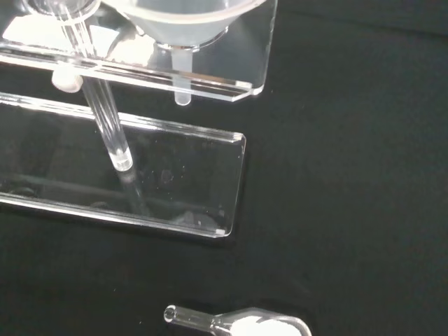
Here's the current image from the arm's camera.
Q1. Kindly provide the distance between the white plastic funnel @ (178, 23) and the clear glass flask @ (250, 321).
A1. 22.8 cm.

